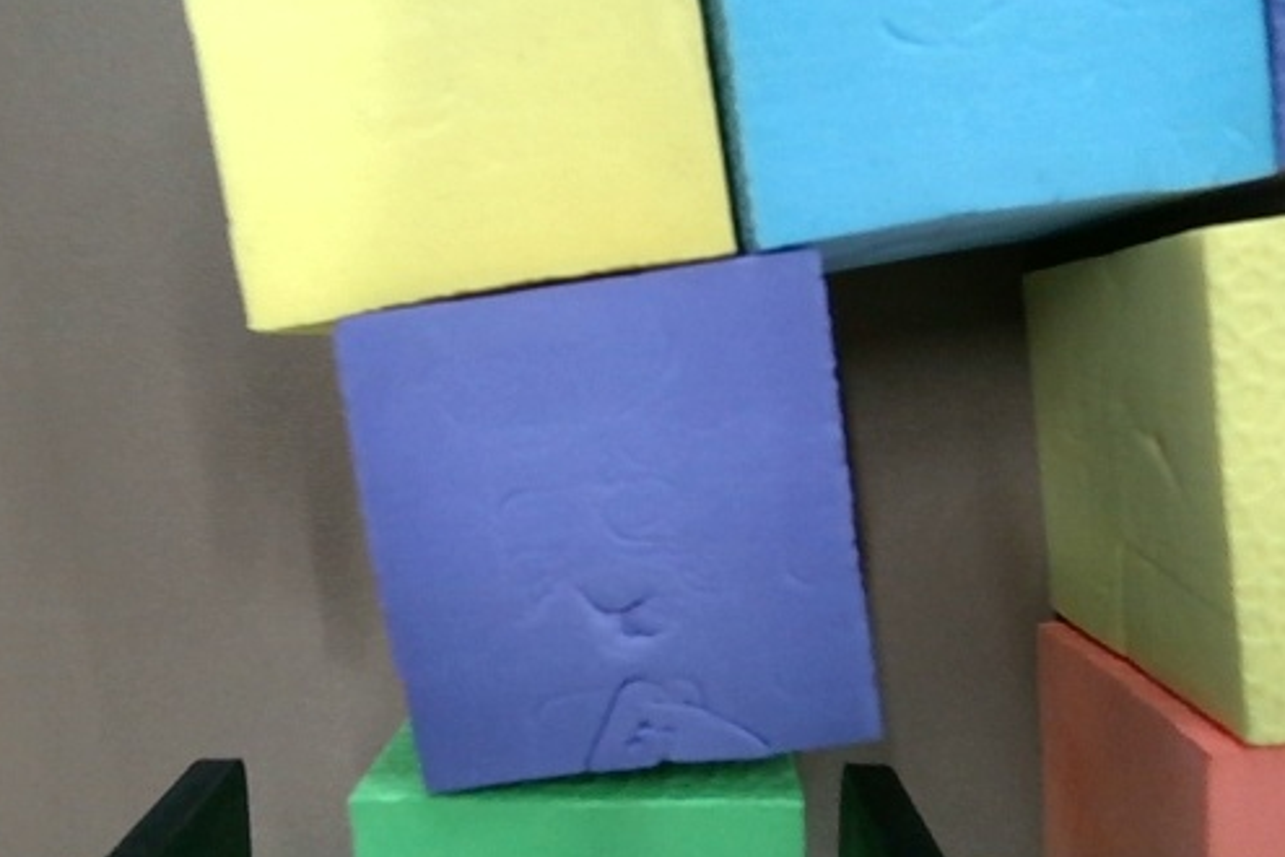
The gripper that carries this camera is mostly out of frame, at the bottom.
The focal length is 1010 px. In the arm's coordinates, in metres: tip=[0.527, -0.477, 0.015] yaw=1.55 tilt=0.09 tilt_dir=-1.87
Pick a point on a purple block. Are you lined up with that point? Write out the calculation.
Purple block: pixel (606, 523)
Where the gripper would land: (544, 822)
Gap right in the picture ≈ 0.015 m
Gap up in the picture ≈ 0.055 m
Picture right, in the arm's axes = (cos(yaw), sin(yaw)) = (cos(1.55), sin(1.55)) = (0.021, 1.000)
Picture up, in the arm's axes = (-sin(yaw), cos(yaw)) = (-1.000, 0.021)
Move = gap right × picture right + gap up × picture up = 0.015 × (0.021, 1.000) + 0.055 × (-1.000, 0.021) = (-0.055, 0.016) m
New position = tip + move = (0.527, -0.477) + (-0.055, 0.016) = (0.472, -0.461) m
Distance to move = √((-0.055)² + 0.016²) = 0.057 m
Lined up (within 0.02 m)? 0.057 ≥ 0.02, so no
